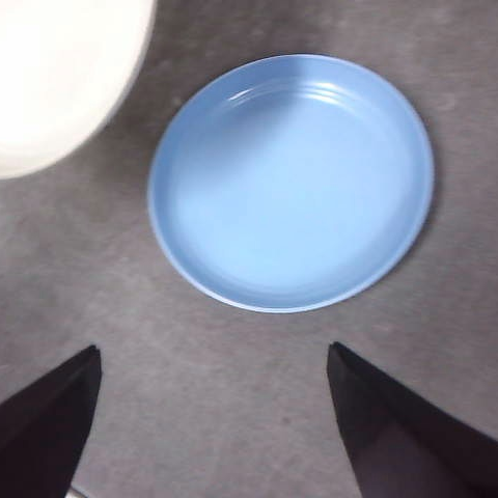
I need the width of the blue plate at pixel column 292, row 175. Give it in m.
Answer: 0.200m
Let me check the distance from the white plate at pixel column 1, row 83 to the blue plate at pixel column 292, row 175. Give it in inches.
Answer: 8.6in
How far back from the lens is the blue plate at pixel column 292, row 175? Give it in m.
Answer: 0.357m
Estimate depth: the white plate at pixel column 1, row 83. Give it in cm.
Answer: 32.6cm
